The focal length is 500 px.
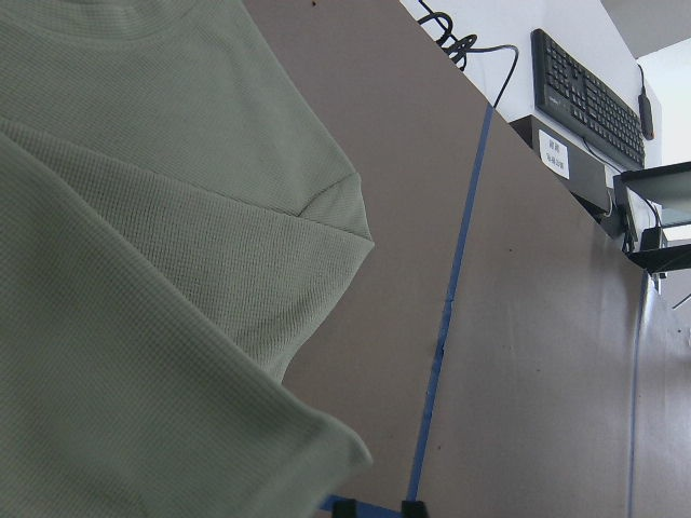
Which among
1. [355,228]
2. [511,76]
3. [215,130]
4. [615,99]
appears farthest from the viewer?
[615,99]

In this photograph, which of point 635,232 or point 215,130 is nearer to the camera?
point 215,130

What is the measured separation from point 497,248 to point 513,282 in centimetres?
4.0

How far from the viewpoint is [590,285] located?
62.2 centimetres

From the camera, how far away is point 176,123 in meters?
0.285

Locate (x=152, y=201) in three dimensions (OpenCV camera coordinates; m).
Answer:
(-0.103, -0.032, 0.268)

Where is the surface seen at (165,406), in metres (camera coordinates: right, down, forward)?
(-0.077, 0.062, 0.216)

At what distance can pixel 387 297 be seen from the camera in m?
0.382

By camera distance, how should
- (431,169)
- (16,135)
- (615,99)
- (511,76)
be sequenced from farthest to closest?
1. (615,99)
2. (511,76)
3. (431,169)
4. (16,135)

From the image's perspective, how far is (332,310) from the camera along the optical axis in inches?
13.56

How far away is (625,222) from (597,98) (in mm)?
254

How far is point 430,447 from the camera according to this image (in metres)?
0.389

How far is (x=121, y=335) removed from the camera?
222 millimetres

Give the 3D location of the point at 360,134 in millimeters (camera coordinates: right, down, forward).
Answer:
(11, -98, 387)

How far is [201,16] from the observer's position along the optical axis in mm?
305

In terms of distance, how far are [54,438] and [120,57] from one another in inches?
7.62

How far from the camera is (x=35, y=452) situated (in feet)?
0.707

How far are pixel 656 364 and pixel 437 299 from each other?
1.676ft

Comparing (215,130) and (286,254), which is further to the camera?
(286,254)

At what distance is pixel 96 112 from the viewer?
0.256 metres

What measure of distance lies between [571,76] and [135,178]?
86.6 cm

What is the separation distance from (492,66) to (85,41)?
62.4cm

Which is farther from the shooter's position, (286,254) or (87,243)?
(286,254)
